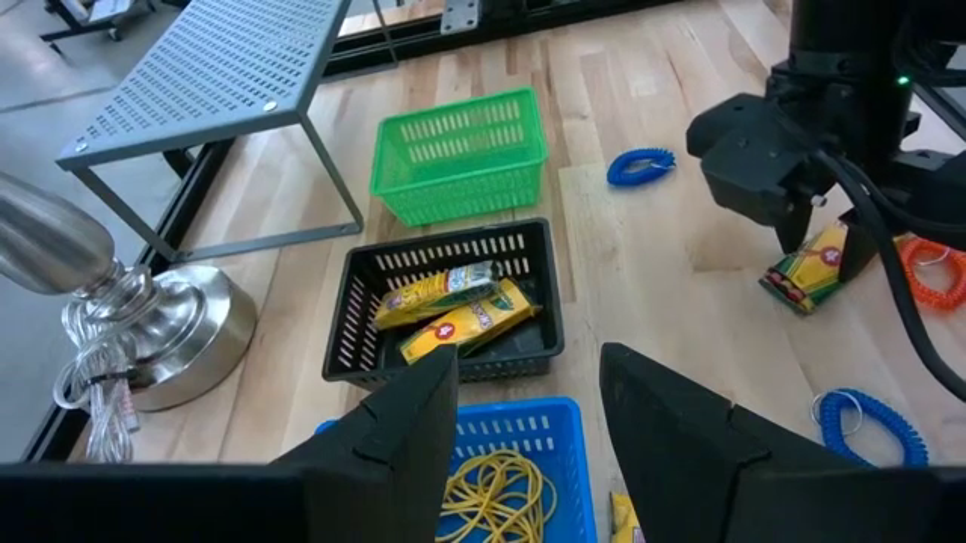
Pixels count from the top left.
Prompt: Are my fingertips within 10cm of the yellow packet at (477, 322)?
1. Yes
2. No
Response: 2.

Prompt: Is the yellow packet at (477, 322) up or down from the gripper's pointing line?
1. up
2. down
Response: 2.

